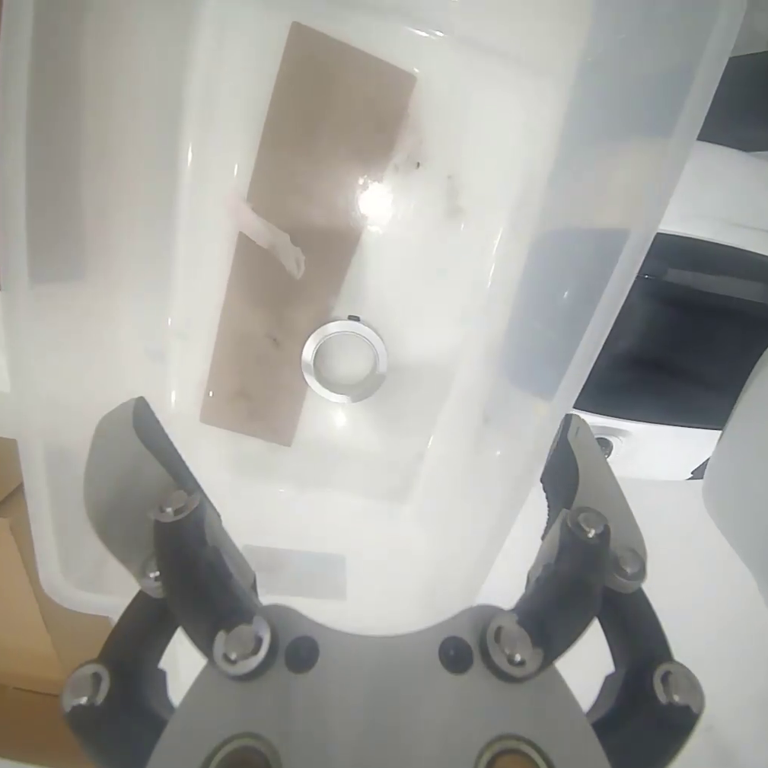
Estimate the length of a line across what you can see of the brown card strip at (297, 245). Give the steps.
True size ≈ 21.3 cm
Endpoints: (244, 433), (354, 48)
Apparent size = √((354 − 244)² + (433 − 48)²) = 400 px
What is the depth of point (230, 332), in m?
0.21
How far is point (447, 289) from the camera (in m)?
0.21
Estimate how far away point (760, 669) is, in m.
1.44
